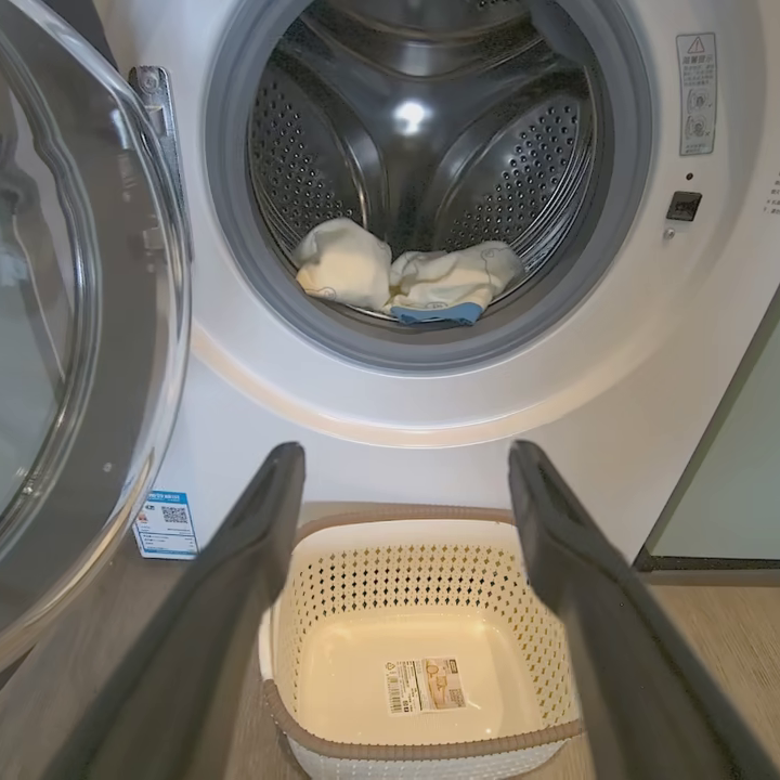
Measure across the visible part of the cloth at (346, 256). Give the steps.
Actual size ≈ 7.8 cm
Edge pixels: (335, 300), (355, 222)
Size in pixels = √((355 - 335)² + (300 - 222)²) = 81 px
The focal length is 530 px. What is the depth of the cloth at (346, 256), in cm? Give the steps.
Distance from the camera = focal length · actual size / size in pixels = 530 · 7.8 / 81 = 51.0 cm
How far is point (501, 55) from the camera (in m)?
0.604
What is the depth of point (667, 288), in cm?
44.7
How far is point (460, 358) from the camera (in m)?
0.499
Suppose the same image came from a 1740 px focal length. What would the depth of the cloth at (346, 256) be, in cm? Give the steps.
Distance from the camera = focal length · actual size / size in pixels = 1740 · 7.8 / 81 = 167.6 cm
